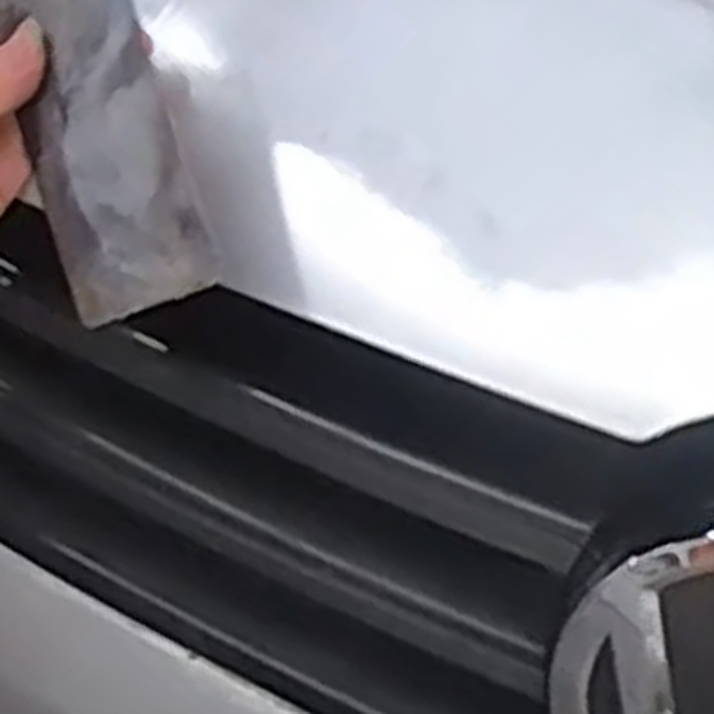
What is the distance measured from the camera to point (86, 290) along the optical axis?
42.0 centimetres

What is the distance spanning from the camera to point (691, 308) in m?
0.40

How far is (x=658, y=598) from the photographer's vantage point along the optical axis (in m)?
0.41

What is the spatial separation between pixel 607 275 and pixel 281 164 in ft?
0.37

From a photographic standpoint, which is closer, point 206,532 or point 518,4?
point 518,4

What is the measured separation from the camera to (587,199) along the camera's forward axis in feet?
1.32

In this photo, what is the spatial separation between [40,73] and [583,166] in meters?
0.18

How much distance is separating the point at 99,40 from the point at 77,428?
0.19m

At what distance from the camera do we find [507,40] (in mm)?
416

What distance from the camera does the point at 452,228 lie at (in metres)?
0.41

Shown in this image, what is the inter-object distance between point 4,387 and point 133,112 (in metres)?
0.18

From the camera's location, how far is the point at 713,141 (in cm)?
39.8

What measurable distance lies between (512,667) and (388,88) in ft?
0.64

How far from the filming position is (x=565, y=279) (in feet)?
1.32

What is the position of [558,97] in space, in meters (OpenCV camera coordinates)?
(0.063, -0.082, 0.406)

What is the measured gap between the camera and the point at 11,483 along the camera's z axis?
1.767 ft

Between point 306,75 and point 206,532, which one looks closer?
point 306,75

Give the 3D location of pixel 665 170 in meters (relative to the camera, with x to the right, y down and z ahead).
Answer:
(0.093, -0.057, 0.399)

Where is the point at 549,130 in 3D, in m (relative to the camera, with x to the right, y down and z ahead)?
(0.060, -0.071, 0.406)

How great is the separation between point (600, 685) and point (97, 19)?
0.26 meters

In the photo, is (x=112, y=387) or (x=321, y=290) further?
(x=112, y=387)
